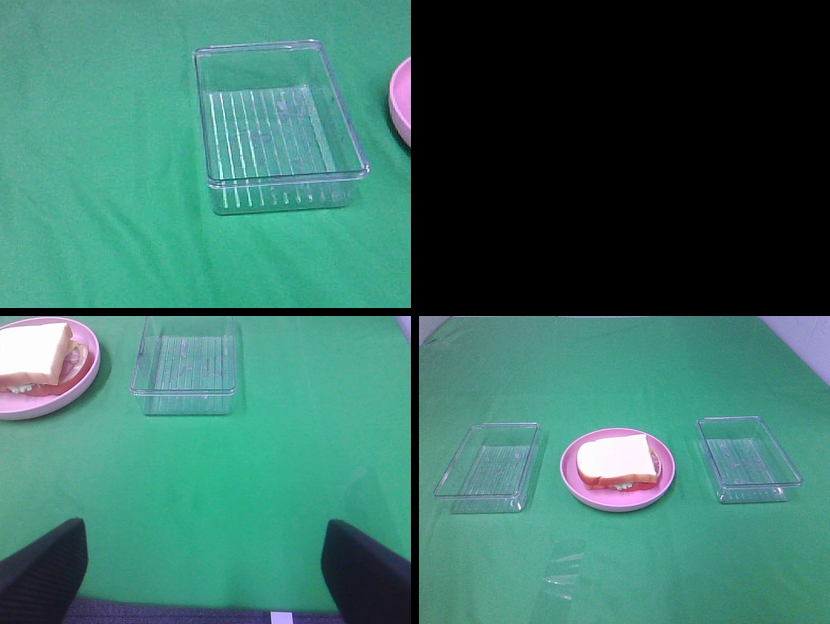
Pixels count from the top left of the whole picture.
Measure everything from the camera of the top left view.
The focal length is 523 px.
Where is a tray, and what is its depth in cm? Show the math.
Location: (276, 124)
Edges: (203, 134), (348, 119)
Span in pixels = √((348 − 203)² + (134 − 119)²) = 146 px
Real span ≈ 14.1 cm
Depth = focal length × real span ÷ span in pixels = 523 × 14.1 ÷ 146 = 50.5 cm
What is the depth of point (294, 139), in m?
0.519
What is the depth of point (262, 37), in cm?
63.4
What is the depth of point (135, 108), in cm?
55.5
